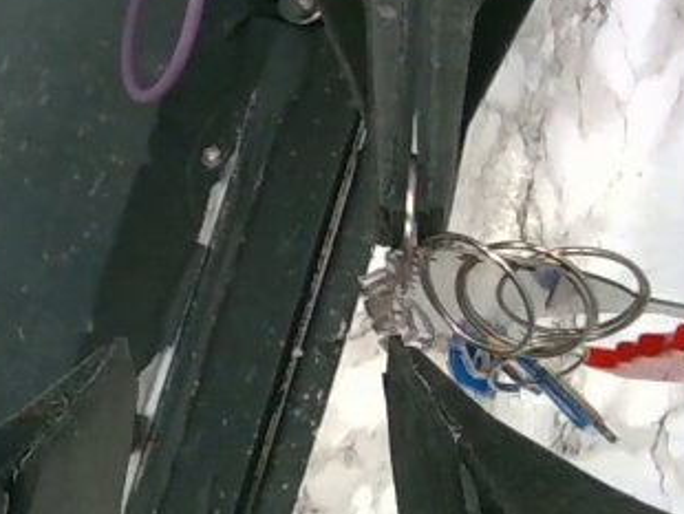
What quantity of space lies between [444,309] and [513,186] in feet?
0.909

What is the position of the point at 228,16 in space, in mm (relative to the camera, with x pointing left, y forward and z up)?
(66, 500, 140)

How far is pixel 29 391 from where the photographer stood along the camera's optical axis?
48.8 cm

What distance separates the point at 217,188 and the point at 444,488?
390mm

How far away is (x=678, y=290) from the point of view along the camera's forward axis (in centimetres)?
37.5

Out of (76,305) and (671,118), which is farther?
(76,305)

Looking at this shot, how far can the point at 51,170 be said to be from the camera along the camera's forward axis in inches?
20.58

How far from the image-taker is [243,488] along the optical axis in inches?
16.90

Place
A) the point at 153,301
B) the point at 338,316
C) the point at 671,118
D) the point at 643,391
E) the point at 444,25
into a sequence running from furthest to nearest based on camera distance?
the point at 153,301
the point at 338,316
the point at 671,118
the point at 643,391
the point at 444,25

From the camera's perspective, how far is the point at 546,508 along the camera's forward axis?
8.1 cm

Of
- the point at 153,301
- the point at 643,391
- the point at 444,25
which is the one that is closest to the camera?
the point at 444,25

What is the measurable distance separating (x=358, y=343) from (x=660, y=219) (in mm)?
148

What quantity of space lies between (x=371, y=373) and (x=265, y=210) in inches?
4.23

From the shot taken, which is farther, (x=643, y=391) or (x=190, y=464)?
(x=190, y=464)

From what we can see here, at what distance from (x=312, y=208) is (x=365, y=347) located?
0.266 ft

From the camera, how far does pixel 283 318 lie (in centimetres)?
44.3

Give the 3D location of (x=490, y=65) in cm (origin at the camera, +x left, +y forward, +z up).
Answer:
(-2.8, 16.8, 3.7)

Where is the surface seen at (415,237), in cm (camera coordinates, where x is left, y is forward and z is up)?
(-1.2, 14.5, 0.3)

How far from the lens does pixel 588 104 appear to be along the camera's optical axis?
410 mm

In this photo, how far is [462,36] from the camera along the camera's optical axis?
0.452 ft

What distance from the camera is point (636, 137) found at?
39.7cm

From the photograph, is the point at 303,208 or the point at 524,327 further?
the point at 303,208

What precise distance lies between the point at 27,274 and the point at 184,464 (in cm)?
15.8
